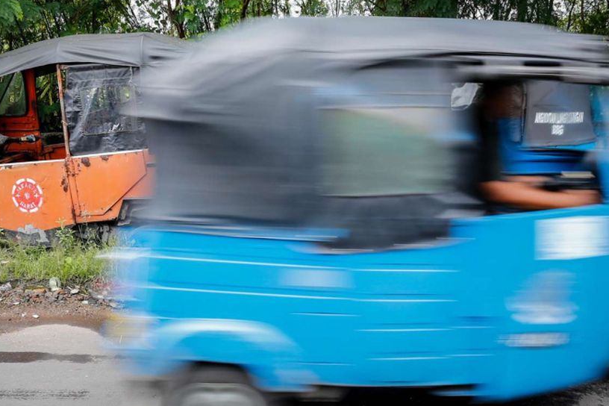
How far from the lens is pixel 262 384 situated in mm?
3036

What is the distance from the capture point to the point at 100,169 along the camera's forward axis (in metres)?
6.23

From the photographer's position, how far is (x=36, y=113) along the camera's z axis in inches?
305

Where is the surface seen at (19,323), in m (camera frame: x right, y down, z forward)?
(-2.42, 1.02, 5.12)

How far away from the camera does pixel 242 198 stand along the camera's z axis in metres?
2.93

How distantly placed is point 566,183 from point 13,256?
17.6ft

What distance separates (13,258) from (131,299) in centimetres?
378

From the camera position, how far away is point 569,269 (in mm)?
3085

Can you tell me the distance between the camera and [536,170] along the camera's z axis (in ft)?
13.0

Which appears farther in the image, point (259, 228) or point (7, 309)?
point (7, 309)

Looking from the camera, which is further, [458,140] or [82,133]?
[82,133]

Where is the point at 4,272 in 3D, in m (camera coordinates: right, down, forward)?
(-2.98, 0.69, 5.97)

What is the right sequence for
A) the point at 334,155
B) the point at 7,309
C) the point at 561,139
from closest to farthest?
1. the point at 334,155
2. the point at 561,139
3. the point at 7,309

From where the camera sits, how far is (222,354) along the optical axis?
295cm

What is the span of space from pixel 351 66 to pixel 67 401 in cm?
269

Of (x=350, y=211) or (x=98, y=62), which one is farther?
(x=98, y=62)

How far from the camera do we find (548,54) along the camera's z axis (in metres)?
3.04

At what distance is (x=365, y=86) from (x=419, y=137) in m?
0.35

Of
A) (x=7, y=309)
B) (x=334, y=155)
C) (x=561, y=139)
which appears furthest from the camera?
(x=7, y=309)

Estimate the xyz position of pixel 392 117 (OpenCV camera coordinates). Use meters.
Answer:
(0.42, -0.41, 2.87)

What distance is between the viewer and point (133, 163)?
629 centimetres

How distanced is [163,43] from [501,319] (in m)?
4.91

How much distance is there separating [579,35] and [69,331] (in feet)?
14.1
